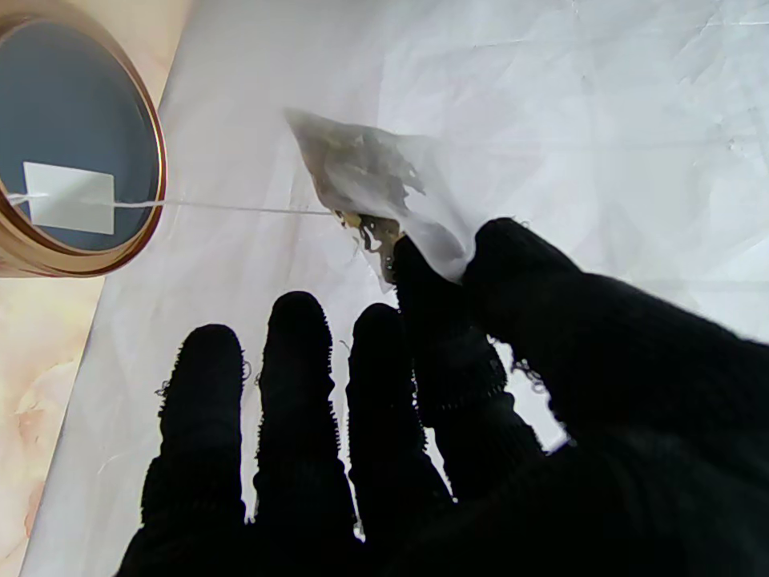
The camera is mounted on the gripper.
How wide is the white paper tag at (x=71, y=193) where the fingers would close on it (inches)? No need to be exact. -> 1
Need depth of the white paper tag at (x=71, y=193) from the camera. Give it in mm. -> 161
